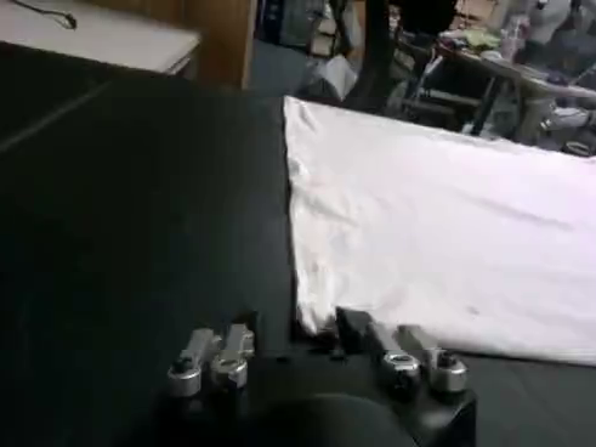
how far the T-shirt at (481, 230) from point (533, 249)
A rough figure will do.
Answer: Around 0.04 metres.
Please report the distance between the lens and the T-shirt at (481, 230). A rough figure will do.
Answer: That's 0.36 metres.
How far does the camera sit from point (288, 269)? A rough figure will do.
Answer: Maybe 0.27 metres.
Estimate the depth separation of point (188, 207) relative to point (140, 363). A rough figure will do.
Answer: By about 0.12 metres.
Need the closer of point (533, 249) and point (214, 63) to the camera.
Answer: That would be point (533, 249).
Point (493, 167) to point (188, 207), how far? A rough figure will do.
Answer: 0.38 metres
What's the as-the-crow-flies distance from point (140, 363) to point (288, 269)? A rough figure will do.
Answer: About 0.11 metres, straight-line.
